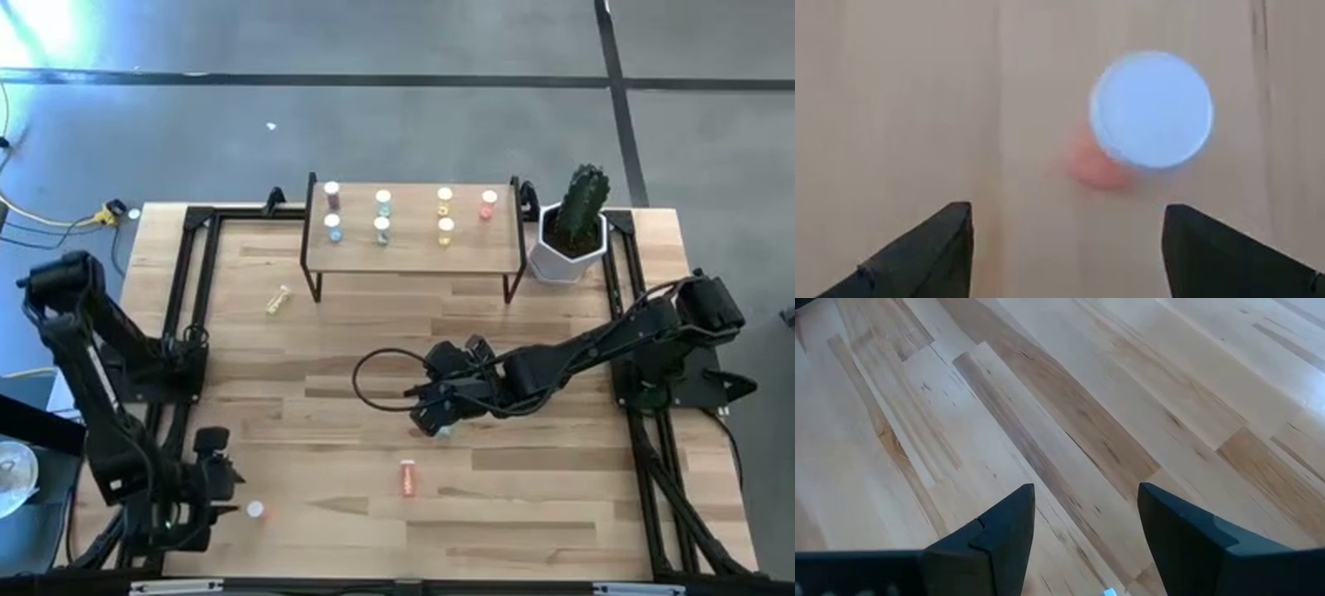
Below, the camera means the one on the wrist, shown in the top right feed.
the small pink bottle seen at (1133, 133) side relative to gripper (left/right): Right
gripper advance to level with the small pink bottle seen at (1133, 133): 1.2 cm
